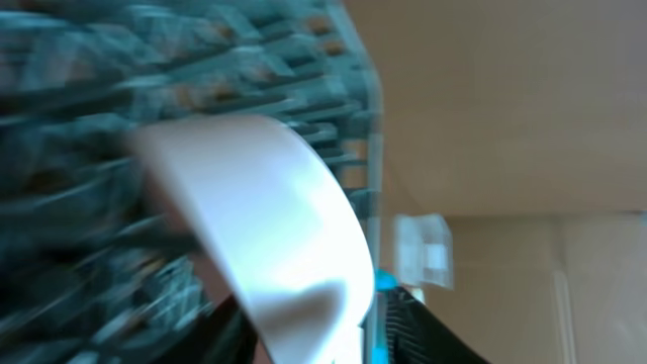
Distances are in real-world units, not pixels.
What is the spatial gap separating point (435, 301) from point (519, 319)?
0.966 feet

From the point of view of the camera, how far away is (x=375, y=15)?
41.7 centimetres

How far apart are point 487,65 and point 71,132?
0.50m

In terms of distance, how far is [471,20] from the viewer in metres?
0.41

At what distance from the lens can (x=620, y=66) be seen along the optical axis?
447 millimetres

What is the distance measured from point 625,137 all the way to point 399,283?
573 millimetres

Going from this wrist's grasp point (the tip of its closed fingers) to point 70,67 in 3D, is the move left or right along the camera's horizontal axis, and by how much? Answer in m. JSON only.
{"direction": "left", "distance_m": 0.134}

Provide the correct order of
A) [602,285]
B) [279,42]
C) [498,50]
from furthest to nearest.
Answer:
[602,285] → [498,50] → [279,42]

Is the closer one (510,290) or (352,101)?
(352,101)

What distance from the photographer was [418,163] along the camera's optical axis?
0.85 meters

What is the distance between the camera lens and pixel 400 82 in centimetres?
53.8

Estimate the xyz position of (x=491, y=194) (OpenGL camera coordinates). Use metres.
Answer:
(0.528, -0.037, -1.032)

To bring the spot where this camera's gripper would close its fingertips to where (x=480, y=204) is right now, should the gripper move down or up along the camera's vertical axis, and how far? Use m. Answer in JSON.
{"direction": "down", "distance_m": 0.042}

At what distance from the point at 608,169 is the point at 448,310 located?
0.77m

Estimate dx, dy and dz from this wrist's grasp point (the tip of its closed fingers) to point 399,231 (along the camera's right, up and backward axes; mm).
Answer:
(207, -98, -804)

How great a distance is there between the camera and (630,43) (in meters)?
0.41

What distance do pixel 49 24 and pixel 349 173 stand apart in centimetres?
27.4

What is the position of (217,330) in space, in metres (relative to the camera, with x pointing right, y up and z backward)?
(-0.021, -0.029, -0.065)

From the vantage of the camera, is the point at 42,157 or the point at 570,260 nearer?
the point at 42,157

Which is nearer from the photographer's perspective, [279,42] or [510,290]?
[279,42]

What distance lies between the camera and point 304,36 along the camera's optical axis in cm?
31.6

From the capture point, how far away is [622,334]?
41.37 inches

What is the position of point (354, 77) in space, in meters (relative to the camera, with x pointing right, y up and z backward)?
(0.034, 0.119, -0.371)

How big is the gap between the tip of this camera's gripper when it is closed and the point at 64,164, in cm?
16.1

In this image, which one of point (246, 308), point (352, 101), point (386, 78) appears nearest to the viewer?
point (246, 308)

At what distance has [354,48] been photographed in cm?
32.8
